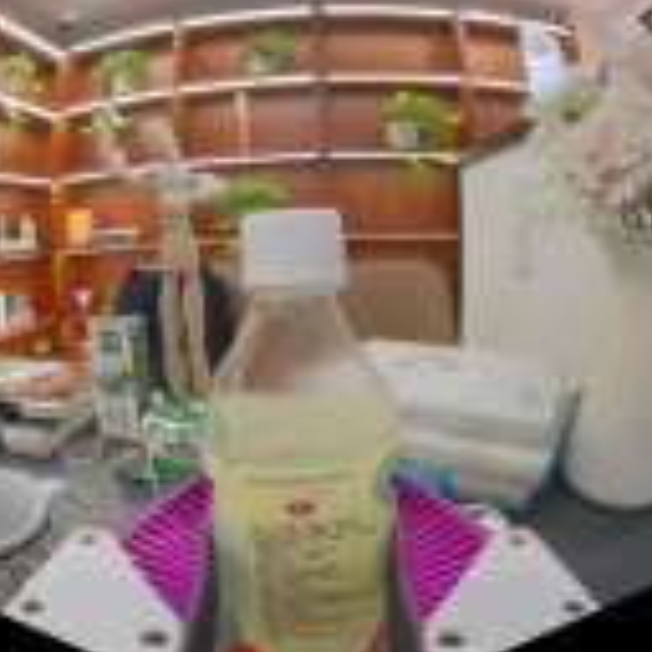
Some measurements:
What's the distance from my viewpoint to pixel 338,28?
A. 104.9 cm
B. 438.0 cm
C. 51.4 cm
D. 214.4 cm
D. 214.4 cm
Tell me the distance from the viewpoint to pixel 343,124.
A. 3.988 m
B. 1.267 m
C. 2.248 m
C. 2.248 m
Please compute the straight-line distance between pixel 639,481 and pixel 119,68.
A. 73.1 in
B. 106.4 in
B. 106.4 in
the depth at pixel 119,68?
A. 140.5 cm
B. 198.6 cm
B. 198.6 cm
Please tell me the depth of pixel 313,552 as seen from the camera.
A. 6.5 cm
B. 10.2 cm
B. 10.2 cm
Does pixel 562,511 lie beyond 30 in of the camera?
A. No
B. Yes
A. No
